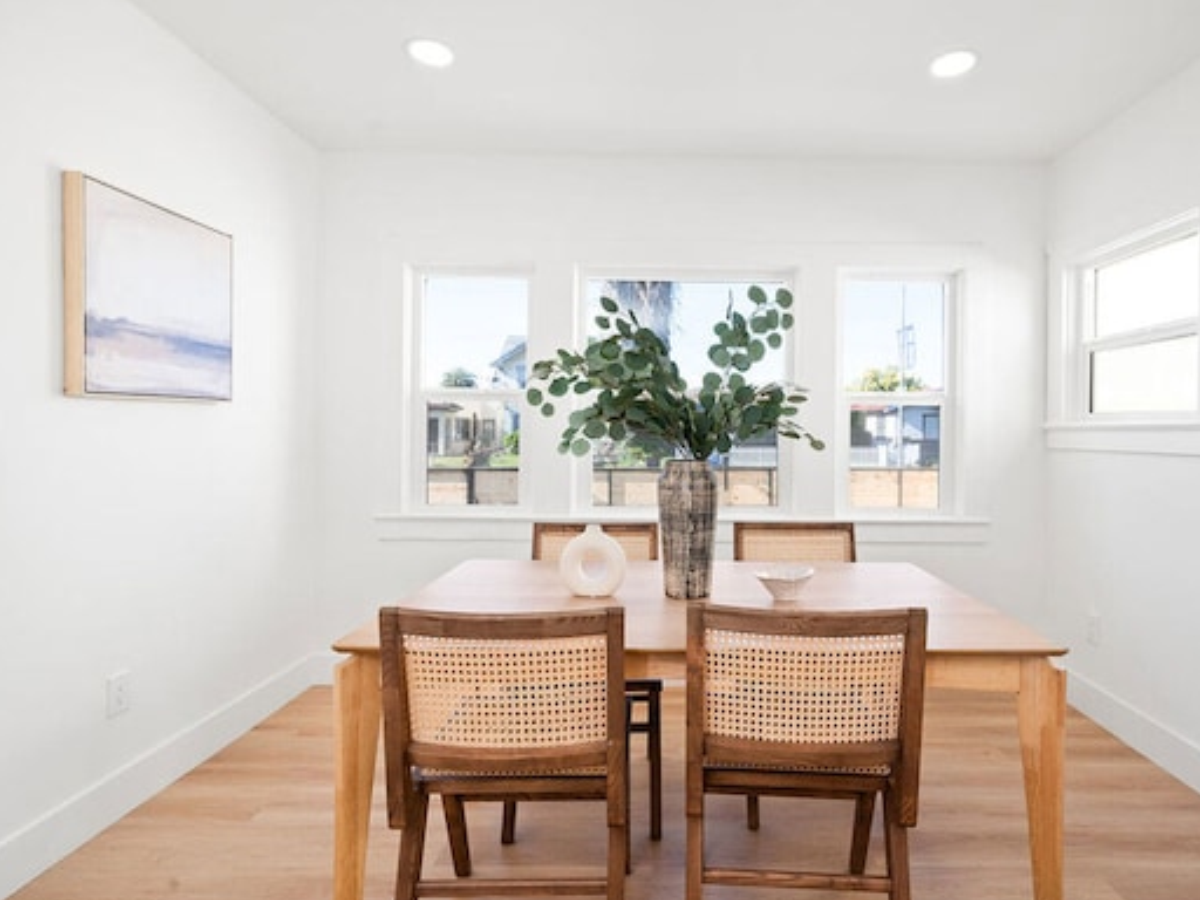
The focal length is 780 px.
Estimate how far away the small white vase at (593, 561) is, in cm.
202.1
